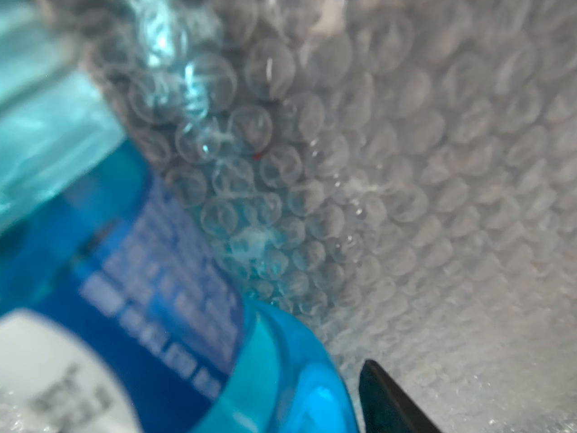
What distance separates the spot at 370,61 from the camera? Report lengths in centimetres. 6 cm
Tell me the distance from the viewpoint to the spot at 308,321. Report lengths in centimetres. 11 cm
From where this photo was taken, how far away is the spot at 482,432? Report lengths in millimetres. 247 mm
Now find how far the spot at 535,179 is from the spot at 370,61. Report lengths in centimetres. 6 cm
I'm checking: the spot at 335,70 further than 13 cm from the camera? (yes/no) no
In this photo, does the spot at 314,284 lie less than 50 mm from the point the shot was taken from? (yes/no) no
